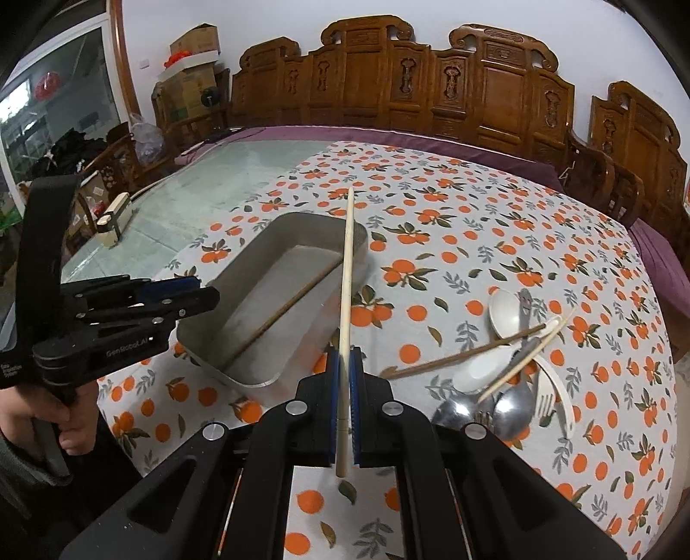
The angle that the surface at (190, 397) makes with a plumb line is 90°.
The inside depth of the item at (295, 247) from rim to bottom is 49 mm.
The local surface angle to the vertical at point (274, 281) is 89°.
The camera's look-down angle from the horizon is 46°.
